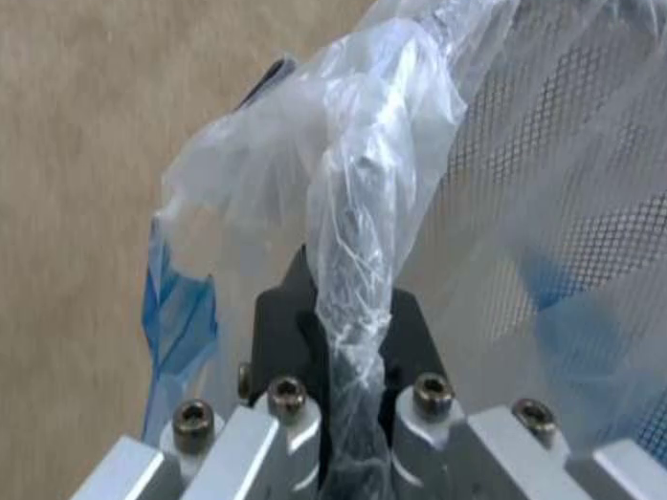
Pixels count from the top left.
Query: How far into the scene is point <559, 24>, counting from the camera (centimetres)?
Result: About 16.5 centimetres
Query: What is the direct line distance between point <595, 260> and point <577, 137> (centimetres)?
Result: About 4.8 centimetres
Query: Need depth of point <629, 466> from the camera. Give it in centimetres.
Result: About 8.0 centimetres
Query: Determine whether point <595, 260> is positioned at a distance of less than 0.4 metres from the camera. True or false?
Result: True
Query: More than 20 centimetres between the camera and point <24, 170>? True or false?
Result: True
